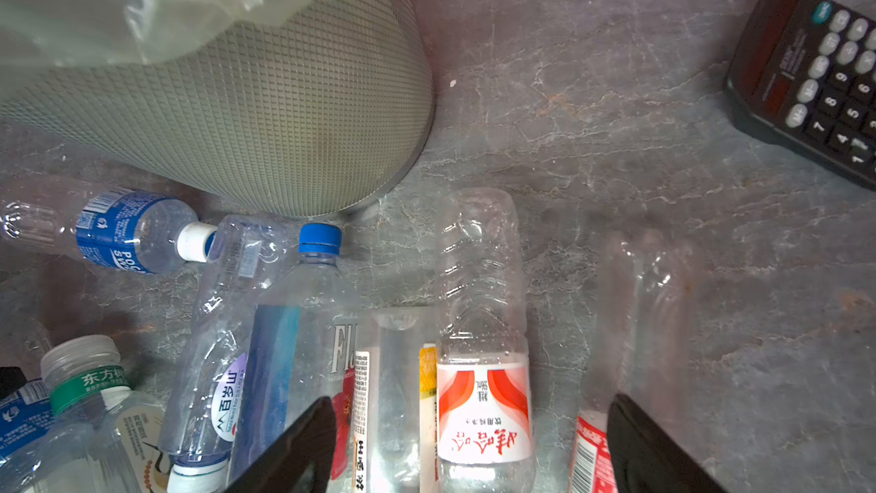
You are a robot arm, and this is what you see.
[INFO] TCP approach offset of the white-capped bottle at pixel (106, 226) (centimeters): 16.5
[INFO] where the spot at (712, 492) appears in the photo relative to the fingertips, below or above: below
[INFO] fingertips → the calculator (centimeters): 34.6
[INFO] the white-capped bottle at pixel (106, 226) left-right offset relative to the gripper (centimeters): left by 28.1
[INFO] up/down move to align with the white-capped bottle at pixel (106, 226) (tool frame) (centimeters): down by 2.4
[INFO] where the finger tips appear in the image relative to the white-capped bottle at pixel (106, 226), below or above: below
